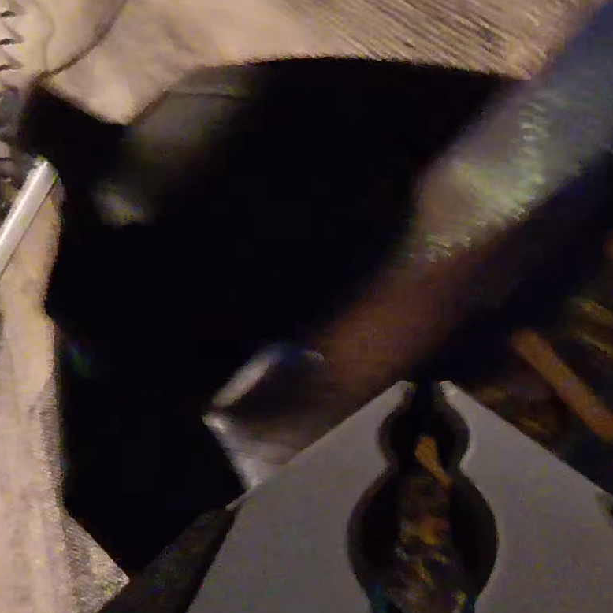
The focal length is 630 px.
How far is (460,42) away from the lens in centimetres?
79.2

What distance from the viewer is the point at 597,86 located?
19.5 centimetres

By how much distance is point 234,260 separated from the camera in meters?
0.233

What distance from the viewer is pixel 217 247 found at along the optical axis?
23.5cm

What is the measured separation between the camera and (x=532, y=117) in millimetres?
205

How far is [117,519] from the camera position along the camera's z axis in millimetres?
266

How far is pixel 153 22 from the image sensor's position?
1.564 metres
